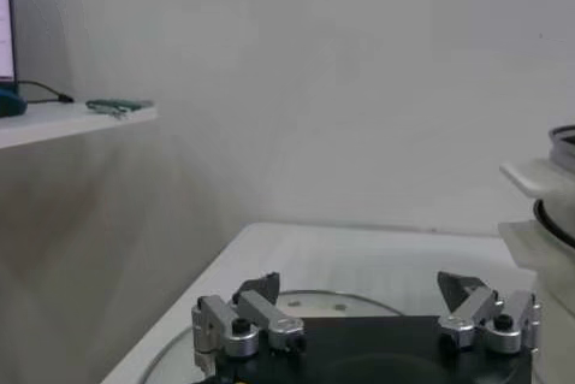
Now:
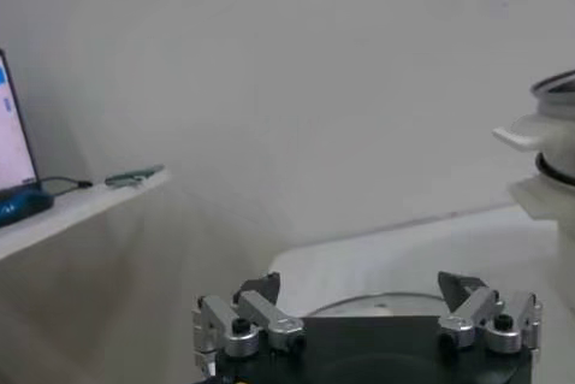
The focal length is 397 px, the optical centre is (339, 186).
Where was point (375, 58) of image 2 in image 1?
[399, 53]
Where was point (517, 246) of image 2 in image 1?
[487, 279]
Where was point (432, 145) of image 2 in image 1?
[431, 156]
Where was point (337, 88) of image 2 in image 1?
[352, 73]
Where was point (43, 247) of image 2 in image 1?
[7, 151]
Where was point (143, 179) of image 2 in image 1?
[128, 112]
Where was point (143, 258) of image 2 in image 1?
[110, 190]
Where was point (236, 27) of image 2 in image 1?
out of view
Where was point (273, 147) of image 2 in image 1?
[271, 114]
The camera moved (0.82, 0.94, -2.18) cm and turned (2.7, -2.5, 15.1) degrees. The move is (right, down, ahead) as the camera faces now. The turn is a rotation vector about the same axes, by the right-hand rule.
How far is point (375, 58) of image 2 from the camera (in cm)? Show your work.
Match in image 1: (399, 53)
Lens distortion: small
Without the rotation = (399, 53) rotated by (-2.7, 2.5, -15.1) degrees = (382, 60)
Shift in x = 382 - 375 = 7 px, too small to triangulate
Depth ≈ 64.8 cm
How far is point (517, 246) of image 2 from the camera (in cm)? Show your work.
Match in image 1: (487, 279)
Lens distortion: small
Without the rotation = (487, 279) rotated by (-2.7, 2.5, -15.1) degrees = (531, 255)
Shift in x = 531 - 517 = 14 px
Pixels from centre = 531 - 339 = 192 px
Depth = (focal length * move right - pixels from centre * move ahead) / shift = (397 * 0.82 - 192 * (-2.18)) / 14 = (325.54 - (-418.56)) / 14 = 744.1 / 14 = 53.1 cm
